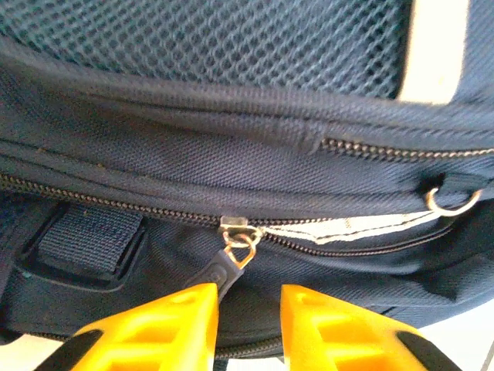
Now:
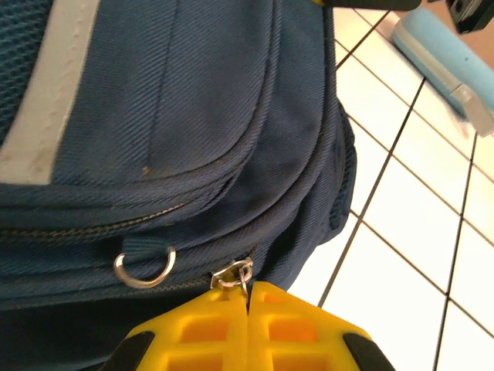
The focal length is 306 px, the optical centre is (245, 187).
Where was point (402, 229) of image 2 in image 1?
out of view
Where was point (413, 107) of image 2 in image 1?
out of view
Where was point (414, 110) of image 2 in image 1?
out of view
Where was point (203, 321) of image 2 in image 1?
moved
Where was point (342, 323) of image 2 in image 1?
on the gripper
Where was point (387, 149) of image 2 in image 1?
out of view
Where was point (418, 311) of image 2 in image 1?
out of view
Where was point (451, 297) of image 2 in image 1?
out of view
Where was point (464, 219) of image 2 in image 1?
out of view
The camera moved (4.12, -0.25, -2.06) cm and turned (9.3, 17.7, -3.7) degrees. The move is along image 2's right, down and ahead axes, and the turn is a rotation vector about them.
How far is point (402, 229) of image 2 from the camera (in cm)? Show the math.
Match in image 1: out of view, so can't triangulate
Depth ≈ 27.0 cm
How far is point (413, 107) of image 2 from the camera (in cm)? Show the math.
Match in image 1: out of view, so can't triangulate
Depth ≈ 37.4 cm
